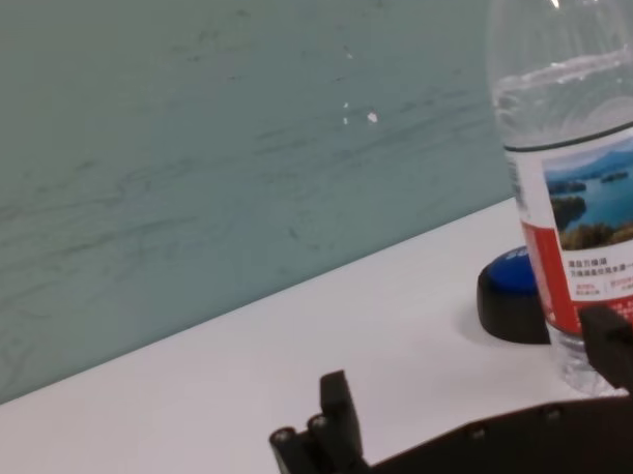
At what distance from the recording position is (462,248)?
1.771 feet

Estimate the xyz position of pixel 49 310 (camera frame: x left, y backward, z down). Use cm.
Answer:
(22.0, -52.1, 6.1)

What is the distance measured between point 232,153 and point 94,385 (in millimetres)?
221

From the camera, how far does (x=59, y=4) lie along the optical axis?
0.483 meters

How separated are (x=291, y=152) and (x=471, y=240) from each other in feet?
0.588

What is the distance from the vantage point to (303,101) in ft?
1.818

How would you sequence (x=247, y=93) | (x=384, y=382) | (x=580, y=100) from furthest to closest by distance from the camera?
(x=247, y=93), (x=384, y=382), (x=580, y=100)

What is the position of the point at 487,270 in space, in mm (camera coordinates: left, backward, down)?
(-108, -391, 21)

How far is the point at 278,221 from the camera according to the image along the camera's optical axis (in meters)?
0.567

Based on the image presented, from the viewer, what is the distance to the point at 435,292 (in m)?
0.468

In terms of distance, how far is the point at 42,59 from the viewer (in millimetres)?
486

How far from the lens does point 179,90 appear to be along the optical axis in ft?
1.709

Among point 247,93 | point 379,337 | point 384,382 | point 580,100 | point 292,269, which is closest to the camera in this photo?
point 580,100

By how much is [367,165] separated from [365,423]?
0.991 feet

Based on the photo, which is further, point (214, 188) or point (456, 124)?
point (456, 124)

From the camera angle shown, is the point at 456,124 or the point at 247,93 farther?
the point at 456,124

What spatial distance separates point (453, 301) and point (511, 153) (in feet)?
0.618

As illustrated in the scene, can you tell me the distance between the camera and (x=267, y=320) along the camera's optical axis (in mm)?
518

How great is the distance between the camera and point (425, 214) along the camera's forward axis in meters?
0.612

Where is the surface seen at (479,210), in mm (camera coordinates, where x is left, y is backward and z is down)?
(-164, -628, -27)

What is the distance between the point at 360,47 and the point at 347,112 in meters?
0.058

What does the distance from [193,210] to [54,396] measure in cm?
18.6
